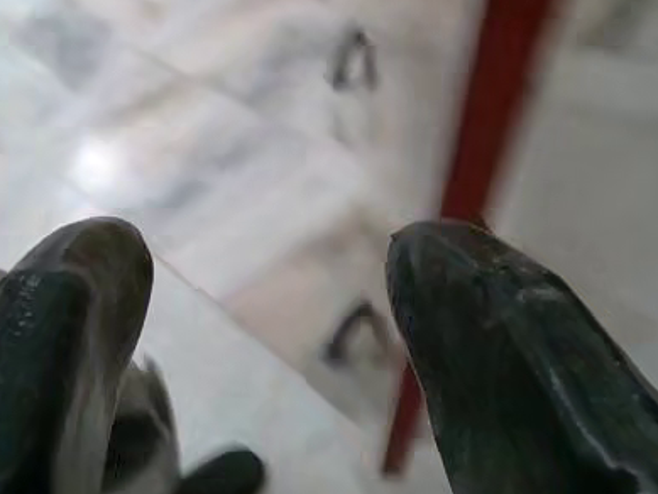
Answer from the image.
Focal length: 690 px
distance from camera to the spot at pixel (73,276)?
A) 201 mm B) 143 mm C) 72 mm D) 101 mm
C)
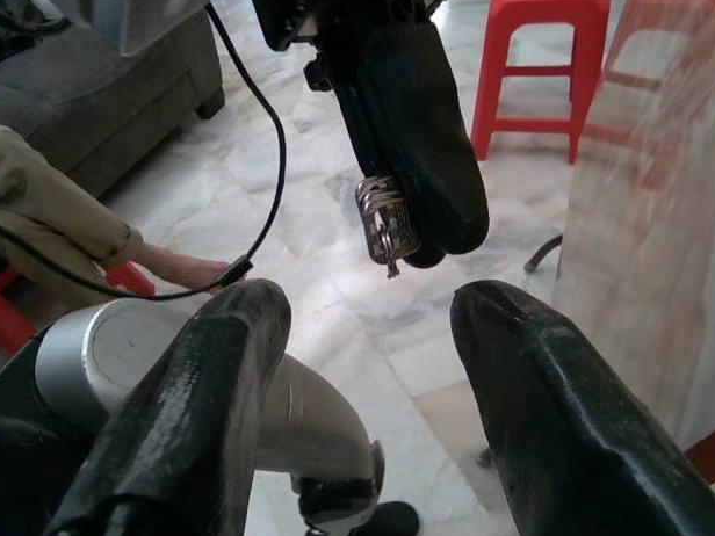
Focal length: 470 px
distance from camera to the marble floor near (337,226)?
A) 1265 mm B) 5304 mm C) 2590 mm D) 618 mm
A)
